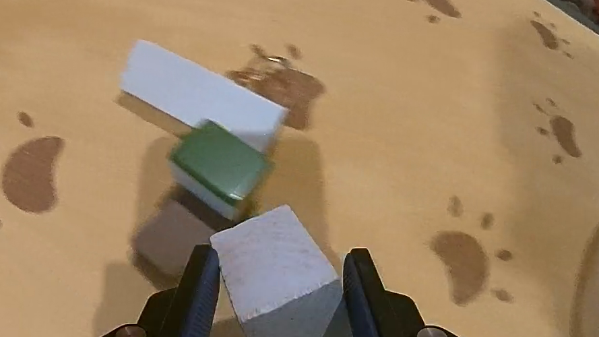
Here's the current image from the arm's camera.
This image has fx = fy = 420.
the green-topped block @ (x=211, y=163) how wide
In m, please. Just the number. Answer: 0.039
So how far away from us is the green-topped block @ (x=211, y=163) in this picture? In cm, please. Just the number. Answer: 18.0
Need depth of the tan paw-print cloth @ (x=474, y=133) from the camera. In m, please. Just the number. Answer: 0.268
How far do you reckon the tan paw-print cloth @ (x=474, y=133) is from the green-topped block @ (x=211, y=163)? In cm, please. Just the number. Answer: 18.8
